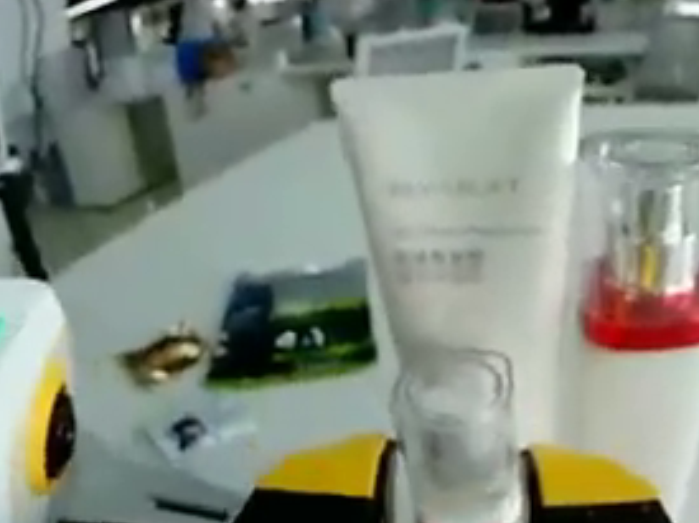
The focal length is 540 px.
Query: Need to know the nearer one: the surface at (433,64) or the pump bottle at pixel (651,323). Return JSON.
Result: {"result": "pump bottle at pixel (651,323)"}
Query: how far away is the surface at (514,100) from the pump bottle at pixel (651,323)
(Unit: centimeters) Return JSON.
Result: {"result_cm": 6.4}
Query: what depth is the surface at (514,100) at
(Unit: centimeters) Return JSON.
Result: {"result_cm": 11.4}
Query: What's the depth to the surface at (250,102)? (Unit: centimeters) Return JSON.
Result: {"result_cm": 262.8}
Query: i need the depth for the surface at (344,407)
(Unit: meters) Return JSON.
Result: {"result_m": 0.305}
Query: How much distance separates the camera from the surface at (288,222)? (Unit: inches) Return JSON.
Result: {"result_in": 23.6}
